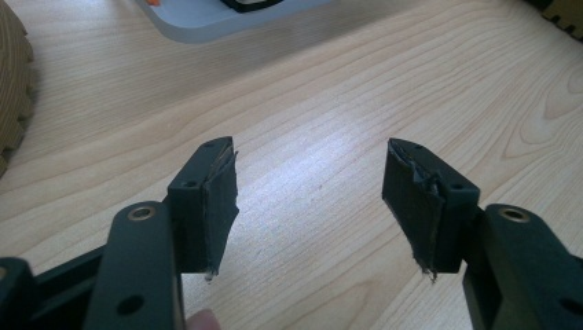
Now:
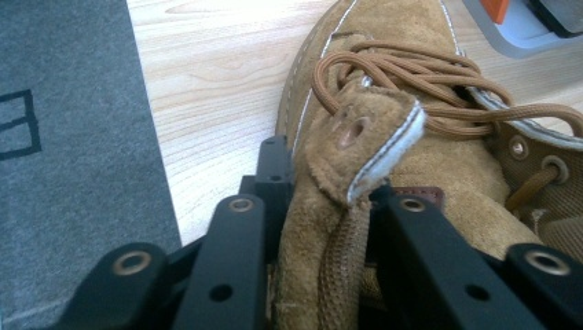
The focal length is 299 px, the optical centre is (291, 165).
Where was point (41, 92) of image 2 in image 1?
out of view
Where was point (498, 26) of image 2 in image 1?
[154, 8]
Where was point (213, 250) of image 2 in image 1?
on the gripper
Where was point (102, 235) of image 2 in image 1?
out of view
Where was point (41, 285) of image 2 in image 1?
out of view
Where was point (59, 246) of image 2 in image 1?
out of view
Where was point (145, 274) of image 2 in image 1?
on the gripper
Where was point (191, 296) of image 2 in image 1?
on the gripper
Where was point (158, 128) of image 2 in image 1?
out of view
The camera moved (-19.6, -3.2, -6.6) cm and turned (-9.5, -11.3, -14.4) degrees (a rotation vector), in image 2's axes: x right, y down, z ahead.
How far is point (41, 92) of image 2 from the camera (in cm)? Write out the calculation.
Same point in image 1: out of view, so can't triangulate
Estimated depth ~ 83.6 cm
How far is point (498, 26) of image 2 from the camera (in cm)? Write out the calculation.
Same point in image 1: (154, 8)
Lens distortion: small
With the camera's turn undone = (154, 8) rotated by (9.5, 11.3, 14.4) degrees = (259, -74)
Disparity in x = 259 - 498 = -239 px
Pixels from centre = 259 - 291 = -32 px
Depth = (focal length * move right - pixels from centre * move ahead) / disparity = (299 * (-19.6) - (-32) * (-6.6)) / (-239) = (-5860.4 - 211.2) / (-239) = -6071.6 / (-239) = 25.4 cm
